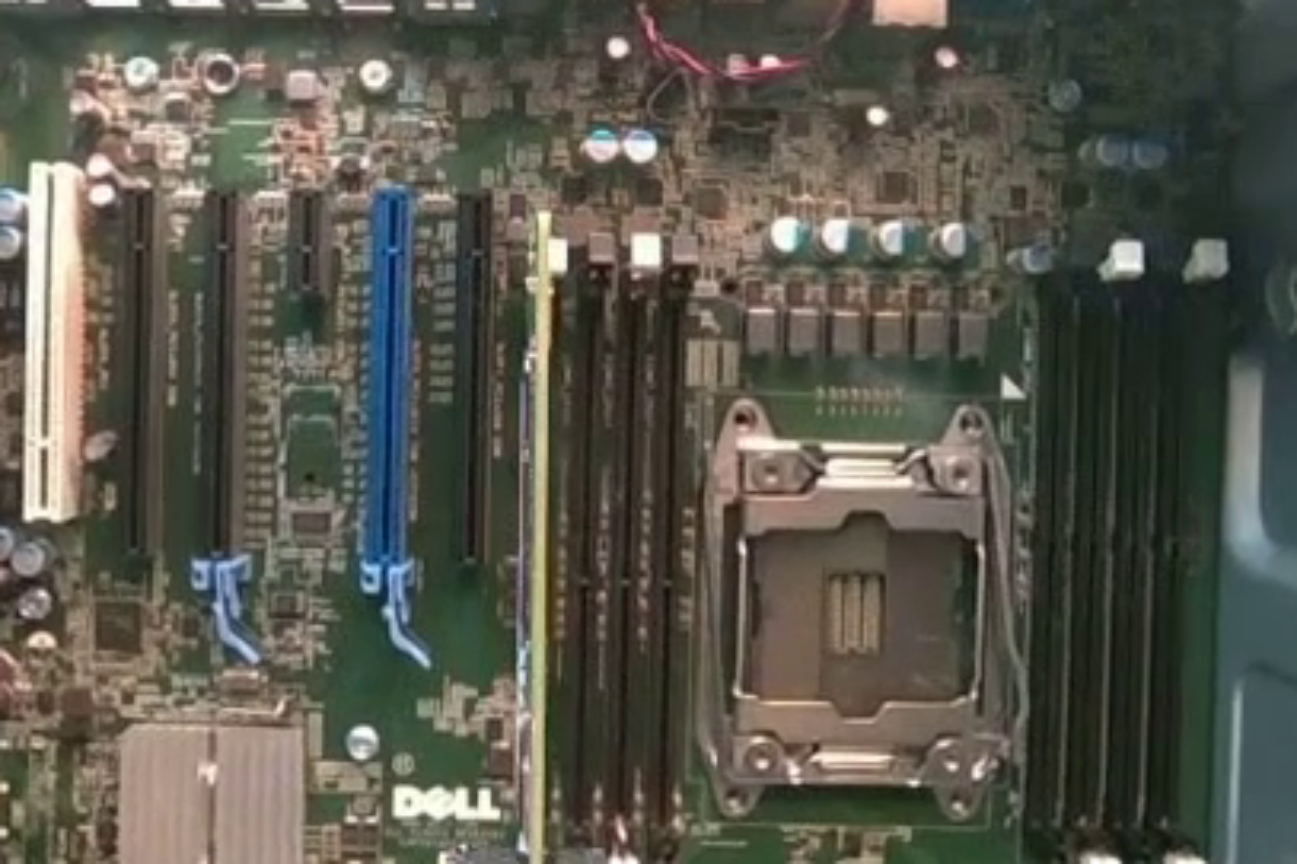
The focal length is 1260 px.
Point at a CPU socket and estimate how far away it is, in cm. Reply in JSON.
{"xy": [855, 607], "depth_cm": 31.0}
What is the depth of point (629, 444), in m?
0.31
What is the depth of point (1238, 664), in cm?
30.4
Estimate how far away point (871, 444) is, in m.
0.31
